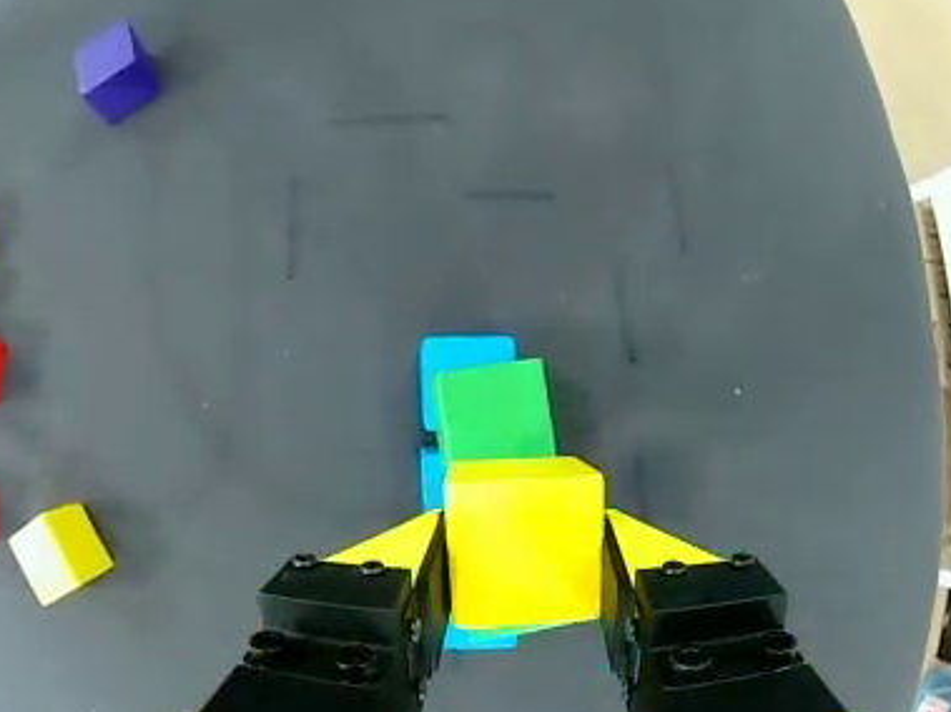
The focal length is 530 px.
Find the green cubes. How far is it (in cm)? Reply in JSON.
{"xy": [495, 409], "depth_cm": 13.9}
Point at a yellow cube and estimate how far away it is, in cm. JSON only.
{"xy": [523, 540], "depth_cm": 9.7}
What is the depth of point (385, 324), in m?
0.193
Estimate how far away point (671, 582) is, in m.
0.075
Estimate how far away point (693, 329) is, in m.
0.221
